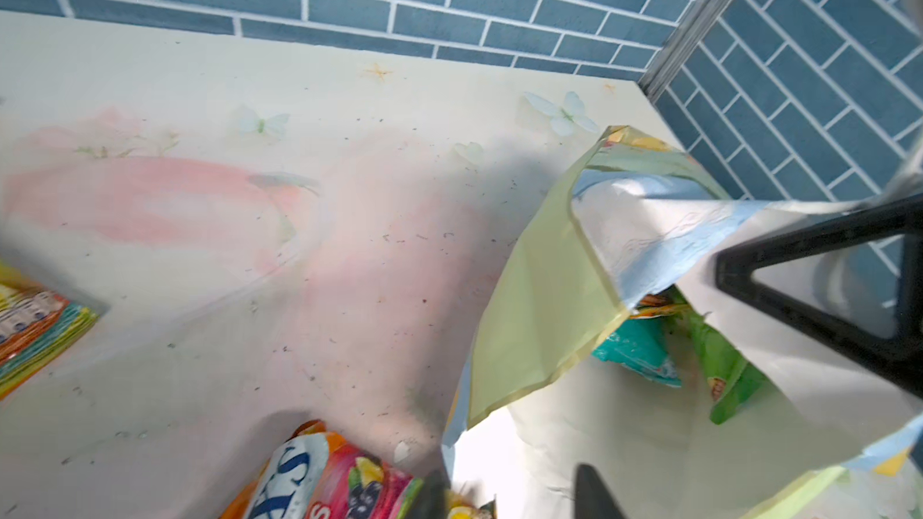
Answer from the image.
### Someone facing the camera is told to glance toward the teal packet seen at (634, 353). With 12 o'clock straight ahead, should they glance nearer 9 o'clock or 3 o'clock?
9 o'clock.

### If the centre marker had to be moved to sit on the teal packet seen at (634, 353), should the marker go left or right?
Right.

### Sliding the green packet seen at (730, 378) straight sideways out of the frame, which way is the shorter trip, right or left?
Right.

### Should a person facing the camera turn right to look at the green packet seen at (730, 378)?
No.

